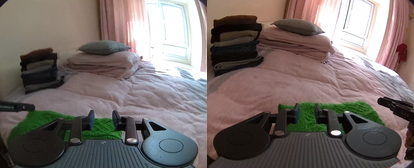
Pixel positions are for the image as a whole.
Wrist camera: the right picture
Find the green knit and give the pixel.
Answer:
(336, 109)

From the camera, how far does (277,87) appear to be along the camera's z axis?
0.334m

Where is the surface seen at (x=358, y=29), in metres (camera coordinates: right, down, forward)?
(1.384, -1.450, 2.050)

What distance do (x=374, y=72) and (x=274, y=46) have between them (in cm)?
93.9

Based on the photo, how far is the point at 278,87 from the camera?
0.337 metres

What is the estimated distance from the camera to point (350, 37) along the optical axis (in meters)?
2.262

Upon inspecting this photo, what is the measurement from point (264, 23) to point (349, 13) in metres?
2.117

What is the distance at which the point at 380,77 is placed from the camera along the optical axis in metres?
0.707

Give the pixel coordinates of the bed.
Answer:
[297,80]

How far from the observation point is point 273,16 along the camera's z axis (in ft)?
4.180

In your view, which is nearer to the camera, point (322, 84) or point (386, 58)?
point (322, 84)

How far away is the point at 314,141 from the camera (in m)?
0.053

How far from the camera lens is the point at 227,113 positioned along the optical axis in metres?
0.185

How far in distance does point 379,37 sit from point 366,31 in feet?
1.787

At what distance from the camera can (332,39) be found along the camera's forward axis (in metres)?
1.623

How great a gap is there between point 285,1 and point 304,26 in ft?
4.682

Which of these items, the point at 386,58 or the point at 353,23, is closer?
the point at 386,58

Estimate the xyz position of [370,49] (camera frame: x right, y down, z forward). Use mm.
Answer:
(1642, -866, 1985)

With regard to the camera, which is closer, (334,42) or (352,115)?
(352,115)
